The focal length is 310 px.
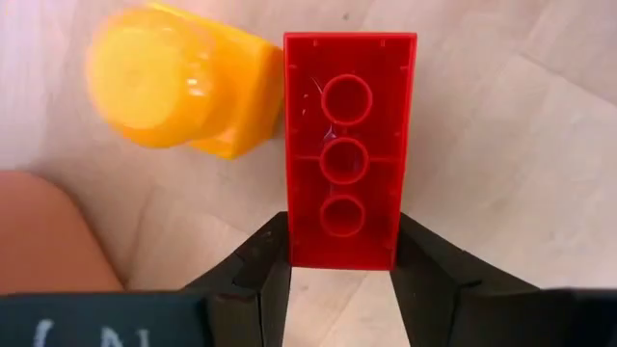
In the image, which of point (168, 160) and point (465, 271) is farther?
point (168, 160)

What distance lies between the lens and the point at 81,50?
0.369ft

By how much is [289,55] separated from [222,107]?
0.02 m

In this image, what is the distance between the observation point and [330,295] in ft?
0.41

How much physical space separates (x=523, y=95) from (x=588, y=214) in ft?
0.15

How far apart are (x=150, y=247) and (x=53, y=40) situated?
8.6 centimetres

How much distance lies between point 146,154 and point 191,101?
6.2cm

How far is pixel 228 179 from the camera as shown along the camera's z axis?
4.61 inches

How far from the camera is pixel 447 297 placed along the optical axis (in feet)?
0.21

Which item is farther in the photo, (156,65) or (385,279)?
(385,279)

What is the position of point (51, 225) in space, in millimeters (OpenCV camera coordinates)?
(-97, 18, 115)

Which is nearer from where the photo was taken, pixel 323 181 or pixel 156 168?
pixel 323 181

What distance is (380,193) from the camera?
0.09m

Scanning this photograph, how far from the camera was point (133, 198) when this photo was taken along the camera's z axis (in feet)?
0.41

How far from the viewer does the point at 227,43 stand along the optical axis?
0.08 m

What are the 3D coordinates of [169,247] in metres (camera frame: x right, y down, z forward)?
(-0.058, 0.029, 0.128)

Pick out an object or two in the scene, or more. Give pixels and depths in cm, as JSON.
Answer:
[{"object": "yellow block", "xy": [178, 92], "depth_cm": 6.8}, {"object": "red block", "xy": [349, 149], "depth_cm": 8.2}]

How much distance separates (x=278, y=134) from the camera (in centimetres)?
11.0
